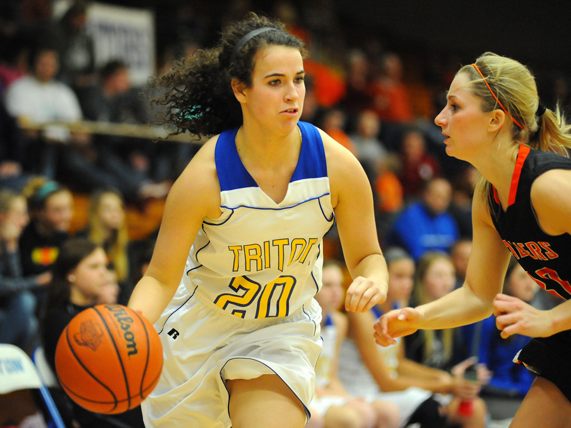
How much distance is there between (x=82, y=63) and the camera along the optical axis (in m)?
14.8

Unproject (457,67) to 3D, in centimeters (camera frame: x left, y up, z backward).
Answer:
(-351, 300, -2622)

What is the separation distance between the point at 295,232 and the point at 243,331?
59 cm

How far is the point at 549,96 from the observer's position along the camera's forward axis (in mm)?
26061

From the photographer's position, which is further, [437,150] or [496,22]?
[496,22]

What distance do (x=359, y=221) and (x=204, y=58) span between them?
3.57 ft

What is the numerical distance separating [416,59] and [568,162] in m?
22.8

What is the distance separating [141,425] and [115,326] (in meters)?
3.05

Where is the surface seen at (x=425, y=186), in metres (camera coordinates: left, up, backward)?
(-1.80, 0.35, -16.42)

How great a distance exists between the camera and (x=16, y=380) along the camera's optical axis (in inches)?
281

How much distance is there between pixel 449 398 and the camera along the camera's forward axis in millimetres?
9317

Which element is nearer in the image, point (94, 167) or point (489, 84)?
point (489, 84)

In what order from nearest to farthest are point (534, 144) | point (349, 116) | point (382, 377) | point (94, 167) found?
1. point (534, 144)
2. point (382, 377)
3. point (94, 167)
4. point (349, 116)

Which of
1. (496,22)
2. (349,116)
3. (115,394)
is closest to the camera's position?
(115,394)

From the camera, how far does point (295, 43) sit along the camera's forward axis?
5246 mm

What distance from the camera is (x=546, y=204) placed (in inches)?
182

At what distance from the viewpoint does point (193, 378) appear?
557 centimetres

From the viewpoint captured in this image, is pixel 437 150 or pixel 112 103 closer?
pixel 112 103

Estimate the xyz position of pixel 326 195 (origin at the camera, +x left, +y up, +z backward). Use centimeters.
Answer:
(-17, 8, -533)

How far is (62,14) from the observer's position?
14618mm

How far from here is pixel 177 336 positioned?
18.8 ft

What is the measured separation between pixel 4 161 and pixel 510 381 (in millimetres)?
5111

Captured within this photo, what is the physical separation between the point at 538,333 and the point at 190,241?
1531 millimetres
